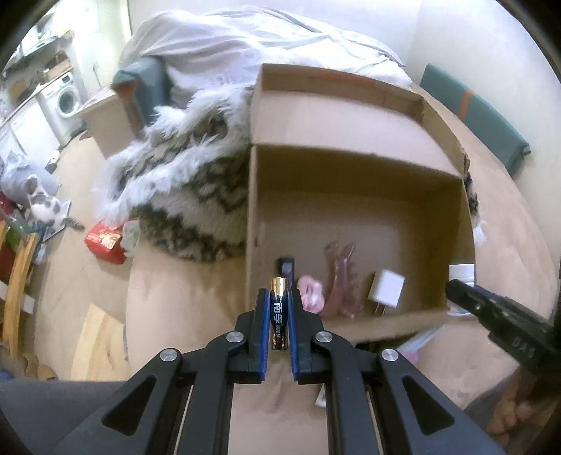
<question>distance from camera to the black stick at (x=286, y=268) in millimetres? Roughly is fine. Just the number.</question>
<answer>265</answer>
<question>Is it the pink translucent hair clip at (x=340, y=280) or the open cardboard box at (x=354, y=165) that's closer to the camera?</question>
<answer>open cardboard box</answer>
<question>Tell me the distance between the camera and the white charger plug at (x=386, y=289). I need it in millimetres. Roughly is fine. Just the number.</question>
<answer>250</answer>
